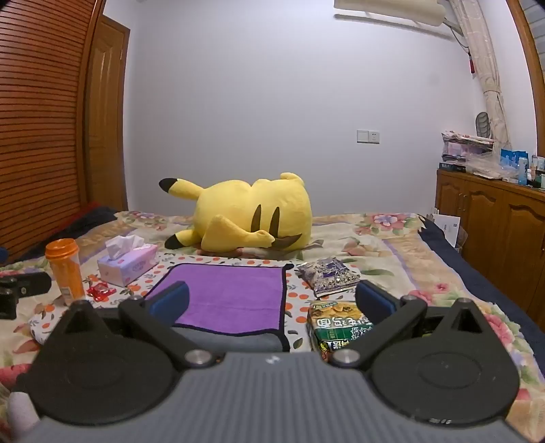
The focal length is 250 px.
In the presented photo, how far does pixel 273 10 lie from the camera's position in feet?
4.794

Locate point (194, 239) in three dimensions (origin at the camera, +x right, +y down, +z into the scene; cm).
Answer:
(-27.7, 5.4, 85.5)

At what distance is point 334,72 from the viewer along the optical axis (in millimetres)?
1572

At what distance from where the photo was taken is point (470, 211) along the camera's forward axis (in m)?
1.218

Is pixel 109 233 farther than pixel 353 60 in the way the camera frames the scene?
No

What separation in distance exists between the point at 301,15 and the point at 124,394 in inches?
86.73

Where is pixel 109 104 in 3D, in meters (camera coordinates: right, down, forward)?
(-1.339, -0.975, 1.572)

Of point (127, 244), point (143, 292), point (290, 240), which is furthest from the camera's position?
point (290, 240)

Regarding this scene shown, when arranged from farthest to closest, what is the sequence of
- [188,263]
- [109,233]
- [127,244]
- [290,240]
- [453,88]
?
[453,88] → [109,233] → [290,240] → [188,263] → [127,244]

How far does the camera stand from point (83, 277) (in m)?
0.520

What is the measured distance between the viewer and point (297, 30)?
4.925 ft

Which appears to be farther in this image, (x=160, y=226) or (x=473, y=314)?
(x=160, y=226)

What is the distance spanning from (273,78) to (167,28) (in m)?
1.118

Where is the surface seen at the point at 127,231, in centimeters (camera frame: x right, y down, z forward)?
(-59.7, 2.9, 90.8)

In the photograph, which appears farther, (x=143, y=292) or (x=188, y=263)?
(x=188, y=263)

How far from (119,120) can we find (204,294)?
196.6cm

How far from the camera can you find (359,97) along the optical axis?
159.9 cm

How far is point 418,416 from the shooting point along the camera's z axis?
0.108 feet

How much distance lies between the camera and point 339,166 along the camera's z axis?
5.742ft

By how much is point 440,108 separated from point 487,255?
1196 mm

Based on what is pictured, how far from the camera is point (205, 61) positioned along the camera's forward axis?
163.0 centimetres

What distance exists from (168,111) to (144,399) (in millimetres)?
2131

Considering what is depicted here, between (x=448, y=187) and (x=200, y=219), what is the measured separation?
1.674 meters
